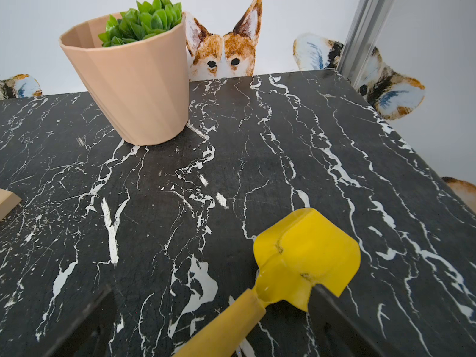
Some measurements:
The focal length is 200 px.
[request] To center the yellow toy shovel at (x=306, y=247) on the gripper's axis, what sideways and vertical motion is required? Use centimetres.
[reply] right 7.1 cm, then down 2.4 cm
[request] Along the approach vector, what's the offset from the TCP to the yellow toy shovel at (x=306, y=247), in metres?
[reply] ~0.054 m
